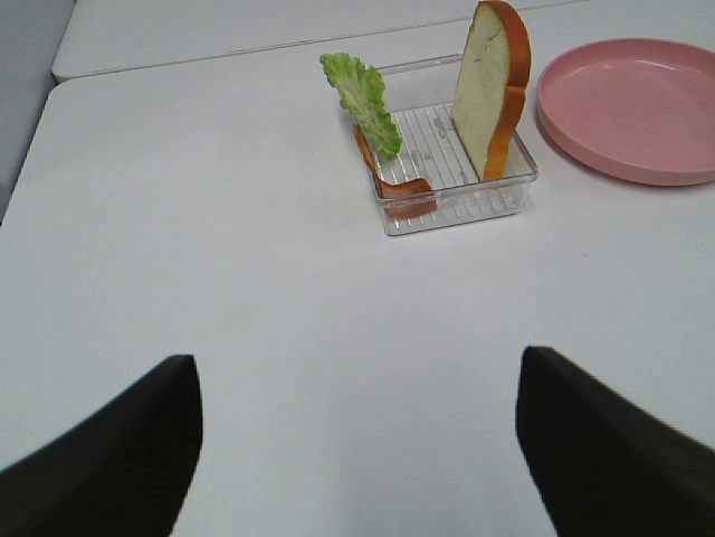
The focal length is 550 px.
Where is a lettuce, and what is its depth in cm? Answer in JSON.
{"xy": [363, 101], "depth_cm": 53.5}
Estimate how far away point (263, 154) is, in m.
0.56
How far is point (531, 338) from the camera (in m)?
0.40
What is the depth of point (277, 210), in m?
0.51
